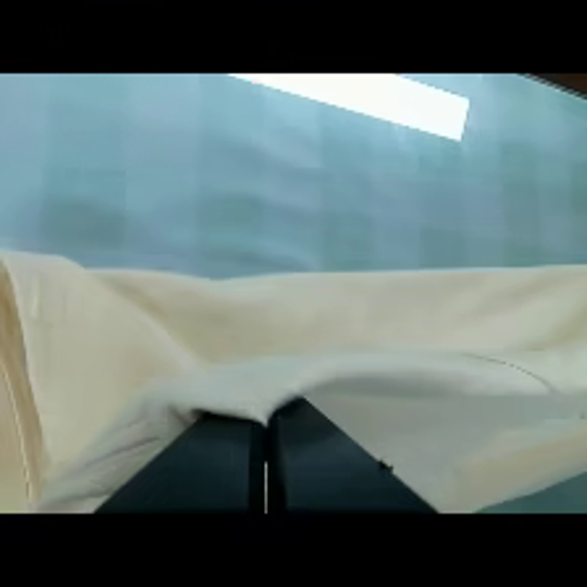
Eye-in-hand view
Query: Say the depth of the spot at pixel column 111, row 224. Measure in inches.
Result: The z-distance from the camera to the spot at pixel column 111, row 224 is 12.0 inches.
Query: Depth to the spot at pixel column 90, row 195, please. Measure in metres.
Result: The spot at pixel column 90, row 195 is at a depth of 0.303 metres.
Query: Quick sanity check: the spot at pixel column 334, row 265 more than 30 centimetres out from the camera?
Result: Yes
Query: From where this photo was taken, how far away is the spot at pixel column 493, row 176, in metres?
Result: The spot at pixel column 493, row 176 has a depth from the camera of 0.445 metres.
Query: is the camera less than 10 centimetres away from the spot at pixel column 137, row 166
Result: No
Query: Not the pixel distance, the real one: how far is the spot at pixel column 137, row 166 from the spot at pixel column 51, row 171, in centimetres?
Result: Straight-line distance, the spot at pixel column 137, row 166 to the spot at pixel column 51, row 171: 4.3 centimetres.
